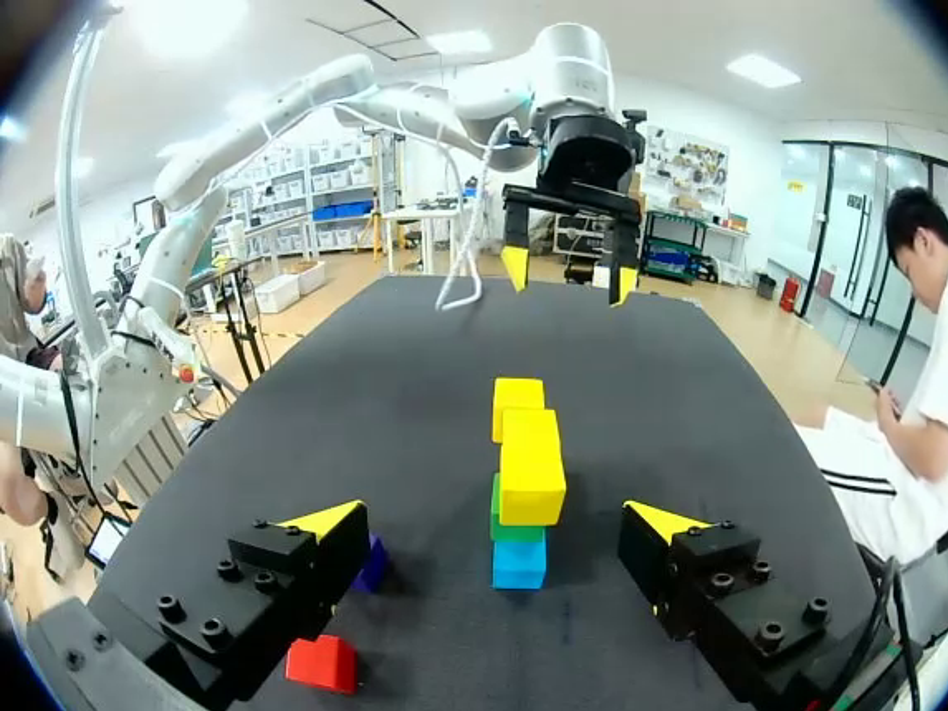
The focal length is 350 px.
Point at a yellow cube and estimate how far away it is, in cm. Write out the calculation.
Pixel: (531, 453)
Endpoints: (500, 467), (561, 467)
Span in pixels = 561 - 500 = 61 px
Actual span ≈ 2.9 cm
Depth = focal length × actual span / span in pixels = 350 × 2.9 / 61 = 16.6 cm
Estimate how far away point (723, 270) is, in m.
3.743
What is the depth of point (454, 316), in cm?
52.3
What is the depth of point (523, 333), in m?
0.483
